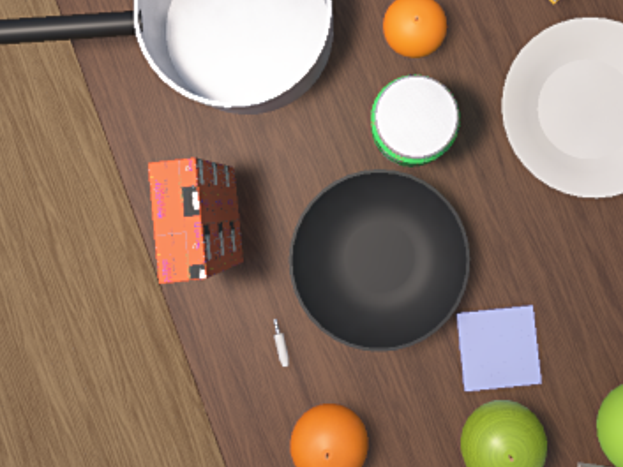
Input: in the picture how much farther away the tile at (498, 348) is than the box at (195, 219)
Report lengths in millimeters. A rough figure will do. Just the number.
Output: 160
Input: Which of the spot at (71, 83) or the plate at (592, 108) is the shorter distance from the camera?
Output: plate at (592, 108)
Input: Tell me the distance from the viewpoint to the spot at (242, 450). Report lengths in millimeters. A rough figure will do. Just the number.
Output: 837
Input: Say the depth of the spot at (232, 228). Report lengths in millimeters. A rough figure will do. Just the number.
Output: 783
Input: camera to the spot at (203, 66) distance pls
Report lengths in millimeters. A rough figure will do. Just the number.
Output: 822
Input: The spot at (493, 367) is how far from the camera in millimeters? A rough figure will do. Just the number.
Output: 811
Input: What's the distance to the spot at (352, 192) from the camera position in millimeters? A rough figure will do. Just the number.
Output: 802
